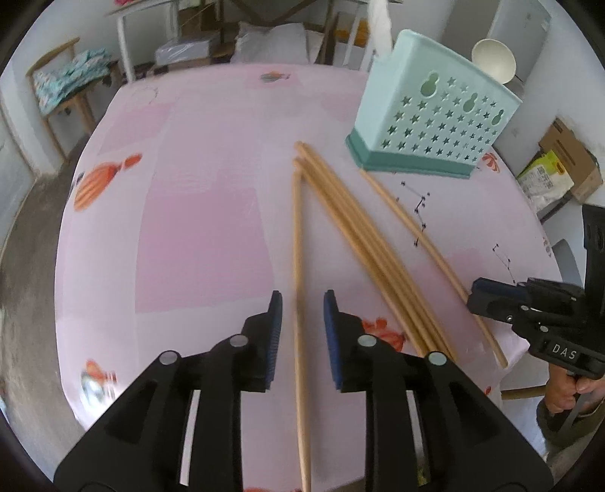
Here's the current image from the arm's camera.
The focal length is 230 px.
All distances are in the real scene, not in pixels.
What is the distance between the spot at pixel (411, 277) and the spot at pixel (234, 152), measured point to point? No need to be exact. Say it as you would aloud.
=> Nineteen centimetres
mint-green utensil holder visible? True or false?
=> True
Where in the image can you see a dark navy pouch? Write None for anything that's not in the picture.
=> None
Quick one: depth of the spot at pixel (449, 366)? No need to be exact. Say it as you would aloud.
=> Six centimetres
